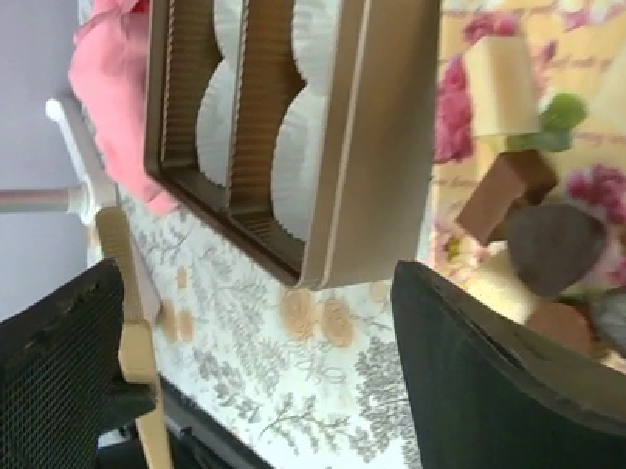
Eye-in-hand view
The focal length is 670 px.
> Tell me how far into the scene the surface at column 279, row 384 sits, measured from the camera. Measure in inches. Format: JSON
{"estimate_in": 17.0}
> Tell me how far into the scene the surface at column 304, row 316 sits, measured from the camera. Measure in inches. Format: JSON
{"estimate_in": 15.8}
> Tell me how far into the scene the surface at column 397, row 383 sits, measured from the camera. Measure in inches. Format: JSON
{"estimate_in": 13.2}
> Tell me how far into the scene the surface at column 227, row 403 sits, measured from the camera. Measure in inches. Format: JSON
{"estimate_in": 19.7}
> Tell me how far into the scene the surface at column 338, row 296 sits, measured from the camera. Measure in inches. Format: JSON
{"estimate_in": 14.6}
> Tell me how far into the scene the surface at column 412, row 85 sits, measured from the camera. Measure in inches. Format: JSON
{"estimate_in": 11.1}
